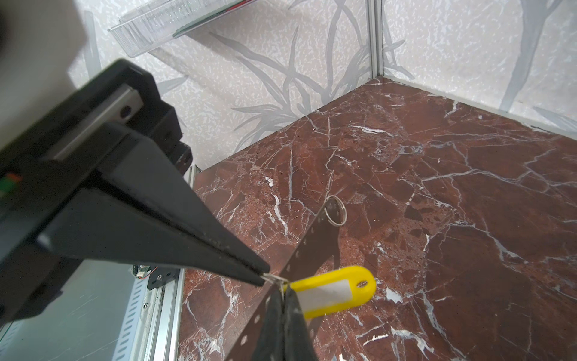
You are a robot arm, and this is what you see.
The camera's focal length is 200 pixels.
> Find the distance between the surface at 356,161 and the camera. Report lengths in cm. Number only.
46.1
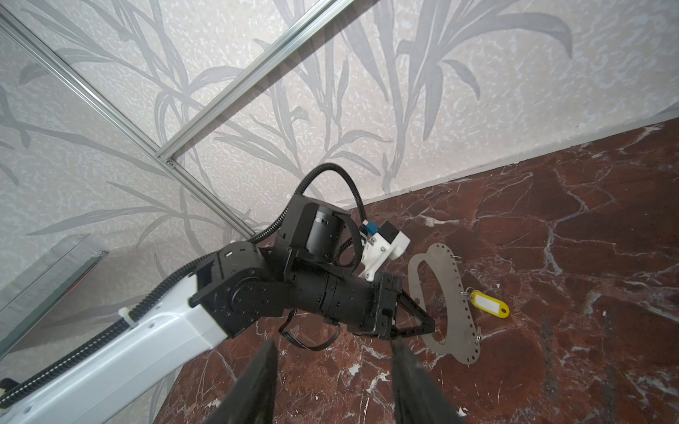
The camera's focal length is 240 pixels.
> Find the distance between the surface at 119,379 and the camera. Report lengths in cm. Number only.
19.5
